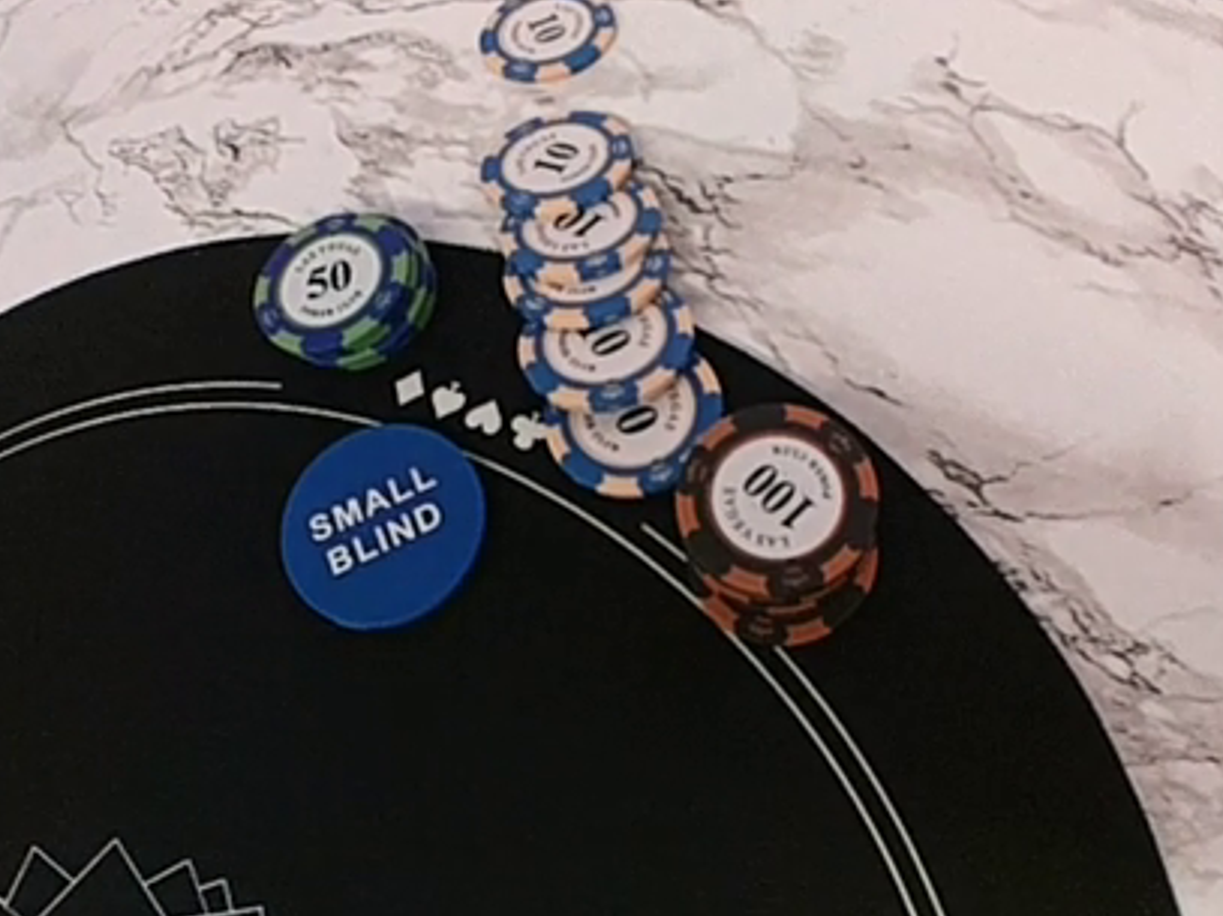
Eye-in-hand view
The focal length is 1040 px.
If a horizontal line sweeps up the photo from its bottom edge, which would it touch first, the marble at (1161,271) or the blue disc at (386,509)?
The blue disc
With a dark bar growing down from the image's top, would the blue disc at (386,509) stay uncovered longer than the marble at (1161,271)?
Yes
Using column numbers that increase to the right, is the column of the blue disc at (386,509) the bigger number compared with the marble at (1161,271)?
No
